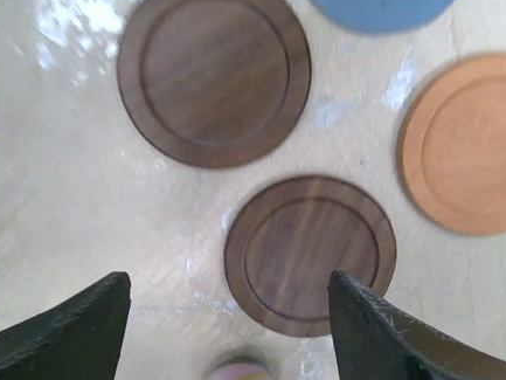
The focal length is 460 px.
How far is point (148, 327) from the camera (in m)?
0.25
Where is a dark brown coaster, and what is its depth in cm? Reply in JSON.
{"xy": [306, 228], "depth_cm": 23.3}
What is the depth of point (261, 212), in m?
0.23
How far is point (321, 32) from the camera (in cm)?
21.2
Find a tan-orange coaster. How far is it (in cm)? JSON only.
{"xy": [490, 144], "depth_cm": 22.2}
